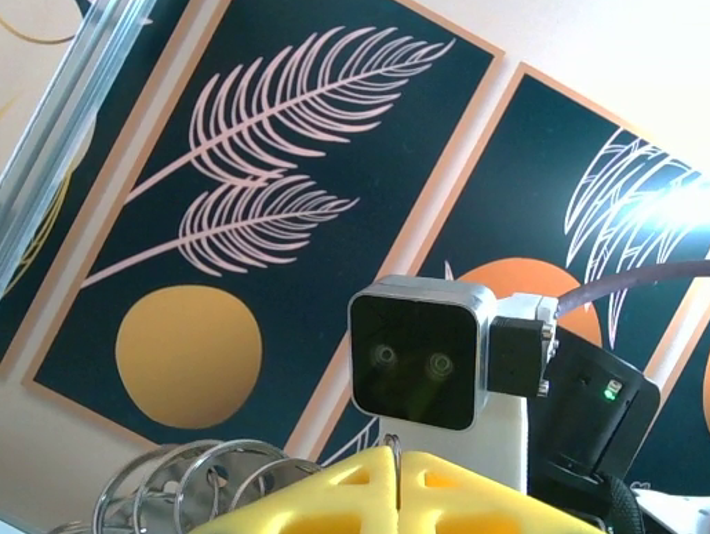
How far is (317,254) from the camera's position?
2.180ft

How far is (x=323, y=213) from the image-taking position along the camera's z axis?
663 mm

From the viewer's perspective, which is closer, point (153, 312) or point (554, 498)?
point (554, 498)

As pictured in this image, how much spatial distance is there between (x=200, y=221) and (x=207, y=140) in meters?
0.097

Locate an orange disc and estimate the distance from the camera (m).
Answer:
(189, 358), 0.672 m

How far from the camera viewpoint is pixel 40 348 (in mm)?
677

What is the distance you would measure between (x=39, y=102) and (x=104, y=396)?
0.348 meters

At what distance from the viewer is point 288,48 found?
659 mm

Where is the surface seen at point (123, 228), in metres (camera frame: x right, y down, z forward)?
(-0.278, -0.046, 0.672)

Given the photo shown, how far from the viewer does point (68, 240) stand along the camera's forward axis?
67.4 centimetres

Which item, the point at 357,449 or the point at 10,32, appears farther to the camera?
the point at 357,449

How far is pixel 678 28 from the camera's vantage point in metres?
0.642

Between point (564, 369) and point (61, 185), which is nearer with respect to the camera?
point (564, 369)

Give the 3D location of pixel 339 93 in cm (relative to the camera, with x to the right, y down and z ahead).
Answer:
(-1.7, -20.7, 65.9)

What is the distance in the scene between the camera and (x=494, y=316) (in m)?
0.168

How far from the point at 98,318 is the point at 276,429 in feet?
0.835

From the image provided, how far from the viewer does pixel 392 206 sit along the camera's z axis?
66.0 centimetres

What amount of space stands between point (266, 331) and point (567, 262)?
376mm
